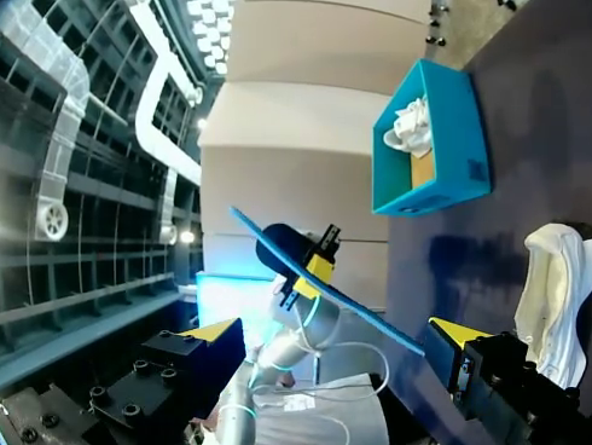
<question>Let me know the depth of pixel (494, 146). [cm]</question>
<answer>Roughly 37.2 centimeters.</answer>
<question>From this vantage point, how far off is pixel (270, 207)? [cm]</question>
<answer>Roughly 190.3 centimeters.</answer>
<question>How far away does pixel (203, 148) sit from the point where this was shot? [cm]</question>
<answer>Roughly 171.9 centimeters.</answer>
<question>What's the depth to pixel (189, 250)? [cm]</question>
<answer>Roughly 694.6 centimeters.</answer>
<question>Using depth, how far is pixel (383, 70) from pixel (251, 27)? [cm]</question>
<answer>Roughly 122.6 centimeters.</answer>
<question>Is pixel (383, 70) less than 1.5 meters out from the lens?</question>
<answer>No.</answer>
